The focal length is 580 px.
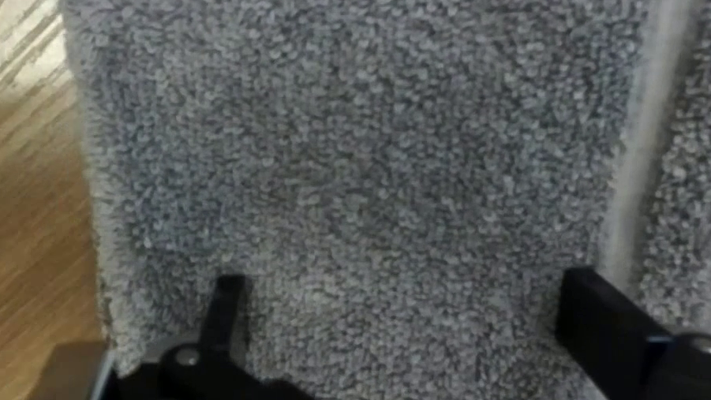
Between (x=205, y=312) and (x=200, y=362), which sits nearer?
(x=200, y=362)

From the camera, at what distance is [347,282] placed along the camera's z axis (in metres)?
0.162

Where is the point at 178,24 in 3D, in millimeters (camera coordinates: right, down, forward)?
(-46, -45, 149)

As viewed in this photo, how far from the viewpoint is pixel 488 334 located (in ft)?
0.550

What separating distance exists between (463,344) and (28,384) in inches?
5.16

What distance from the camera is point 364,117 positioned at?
6.09 inches

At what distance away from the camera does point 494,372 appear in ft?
0.557

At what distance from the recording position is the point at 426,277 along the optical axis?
0.536 feet

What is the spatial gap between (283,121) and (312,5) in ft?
0.098

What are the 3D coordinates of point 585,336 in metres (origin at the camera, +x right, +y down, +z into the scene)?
(0.059, 0.035, 0.152)

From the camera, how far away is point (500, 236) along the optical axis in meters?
0.162

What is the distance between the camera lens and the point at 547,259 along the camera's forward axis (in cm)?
16.4

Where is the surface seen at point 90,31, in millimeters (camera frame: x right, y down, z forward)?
(-69, -43, 148)

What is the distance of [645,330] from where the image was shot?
13.0 centimetres

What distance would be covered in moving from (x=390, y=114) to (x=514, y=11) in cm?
4.0

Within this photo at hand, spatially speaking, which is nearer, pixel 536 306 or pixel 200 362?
pixel 200 362

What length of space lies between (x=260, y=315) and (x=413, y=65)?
0.080m

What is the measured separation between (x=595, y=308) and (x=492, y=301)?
1.11 inches

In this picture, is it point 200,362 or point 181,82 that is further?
point 181,82

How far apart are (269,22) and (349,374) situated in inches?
3.95

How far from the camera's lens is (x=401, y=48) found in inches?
6.01
